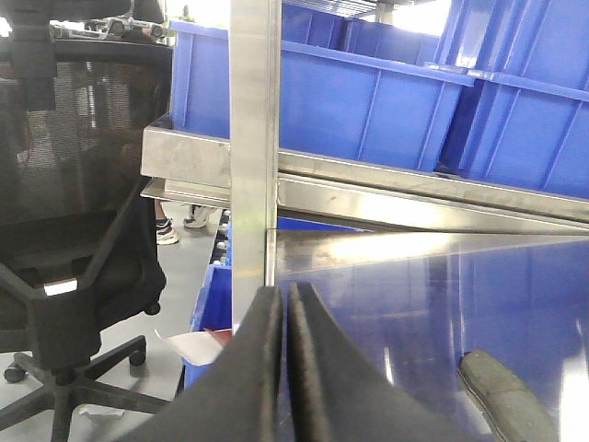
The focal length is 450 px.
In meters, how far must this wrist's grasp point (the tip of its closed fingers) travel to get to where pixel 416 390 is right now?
0.27

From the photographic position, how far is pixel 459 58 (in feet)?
2.63

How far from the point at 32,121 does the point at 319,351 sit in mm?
934

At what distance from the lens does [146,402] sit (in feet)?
4.10

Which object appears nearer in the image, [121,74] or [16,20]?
[16,20]

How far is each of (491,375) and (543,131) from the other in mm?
495

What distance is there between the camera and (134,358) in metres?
1.50

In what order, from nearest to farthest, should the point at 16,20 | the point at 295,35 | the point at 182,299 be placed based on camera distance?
the point at 16,20
the point at 295,35
the point at 182,299

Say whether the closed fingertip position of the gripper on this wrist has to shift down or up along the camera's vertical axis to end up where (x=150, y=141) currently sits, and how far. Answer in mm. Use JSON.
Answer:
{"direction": "up", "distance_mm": 116}

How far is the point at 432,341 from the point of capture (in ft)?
1.32

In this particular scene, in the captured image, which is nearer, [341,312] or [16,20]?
[341,312]

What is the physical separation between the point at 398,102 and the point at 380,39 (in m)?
0.50

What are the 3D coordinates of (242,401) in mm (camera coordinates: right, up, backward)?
(-6, -29, -67)

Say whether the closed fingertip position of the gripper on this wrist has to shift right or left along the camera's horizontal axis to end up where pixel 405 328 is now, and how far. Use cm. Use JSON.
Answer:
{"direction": "right", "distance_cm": 11.0}

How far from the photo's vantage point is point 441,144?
0.74 metres

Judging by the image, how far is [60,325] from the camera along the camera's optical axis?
0.89 metres

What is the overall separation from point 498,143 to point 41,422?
1.34 meters

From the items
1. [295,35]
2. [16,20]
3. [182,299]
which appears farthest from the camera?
[182,299]

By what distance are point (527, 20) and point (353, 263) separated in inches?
17.68

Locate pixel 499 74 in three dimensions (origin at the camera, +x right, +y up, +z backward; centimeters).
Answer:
(31.5, 19.0, -67.6)

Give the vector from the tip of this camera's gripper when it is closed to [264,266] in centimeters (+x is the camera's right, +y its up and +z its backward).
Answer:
(-2.9, -5.9, -51.1)

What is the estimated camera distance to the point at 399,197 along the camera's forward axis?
0.65 metres

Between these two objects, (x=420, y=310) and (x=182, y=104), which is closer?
(x=420, y=310)

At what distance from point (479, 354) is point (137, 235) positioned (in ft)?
2.73

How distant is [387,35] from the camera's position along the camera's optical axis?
1.16m

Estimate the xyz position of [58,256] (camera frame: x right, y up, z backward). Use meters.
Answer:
(-0.466, -0.110, -0.939)

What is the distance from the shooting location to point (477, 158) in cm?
73.2
